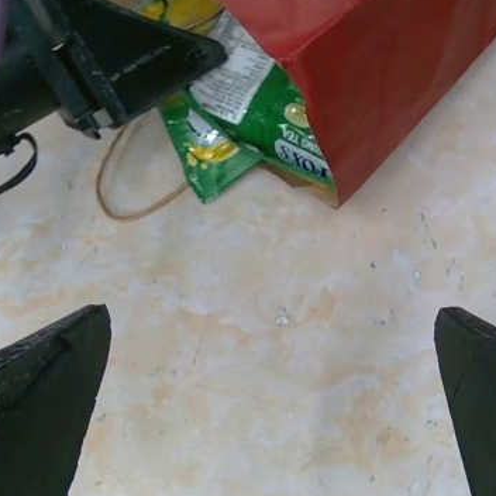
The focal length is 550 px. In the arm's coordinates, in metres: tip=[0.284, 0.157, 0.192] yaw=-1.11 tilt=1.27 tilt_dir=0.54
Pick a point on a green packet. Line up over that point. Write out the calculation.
Green packet: at (250, 96)
Spot straight below the gripper: (351, 394)
Error right in the picture ≈ -0.043 m
Error up in the picture ≈ 0.161 m
Picture right, in the arm's axes = (cos(yaw), sin(yaw)) = (cos(-1.11), sin(-1.11)) = (0.445, -0.896)
Picture up, in the arm's axes = (-sin(yaw), cos(yaw)) = (0.896, 0.445)
Move = error right × picture right + error up × picture up = -0.043 × (0.445, -0.896) + 0.161 × (0.896, 0.445) = (0.125, 0.110) m
Goal = tip + move = (0.284, 0.157) + (0.125, 0.110) = (0.409, 0.267) m
Length of the move = √(0.125² + 0.110²) = 0.167 m
Already lined up (within 0.02 m)? 0.167 ≥ 0.02, so no
